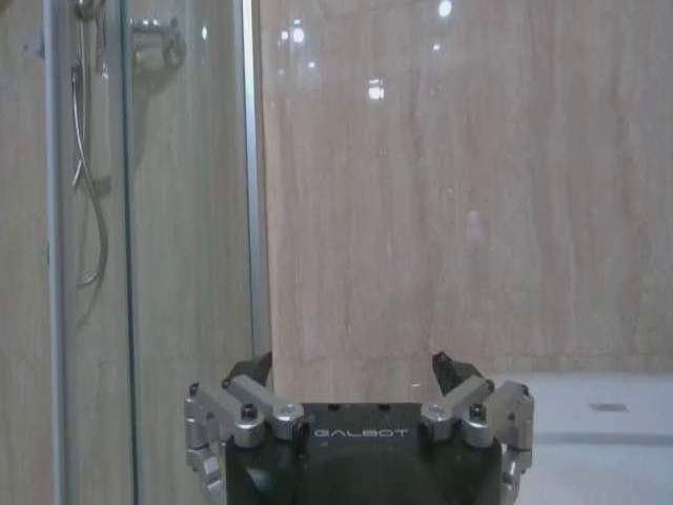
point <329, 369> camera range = 781 mm
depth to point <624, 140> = 679 mm
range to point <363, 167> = 787 mm
